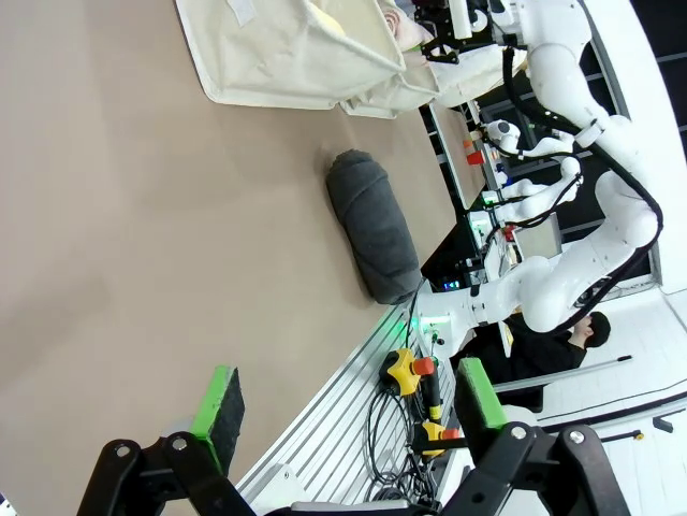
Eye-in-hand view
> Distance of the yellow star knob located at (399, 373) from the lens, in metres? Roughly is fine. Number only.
0.79
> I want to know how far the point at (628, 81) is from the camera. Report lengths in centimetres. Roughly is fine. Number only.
295
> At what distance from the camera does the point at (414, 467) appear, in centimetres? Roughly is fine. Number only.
81
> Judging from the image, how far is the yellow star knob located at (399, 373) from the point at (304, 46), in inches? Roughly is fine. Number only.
26
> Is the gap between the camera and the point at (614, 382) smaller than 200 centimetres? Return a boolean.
False
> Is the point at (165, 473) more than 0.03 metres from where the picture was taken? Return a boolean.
True
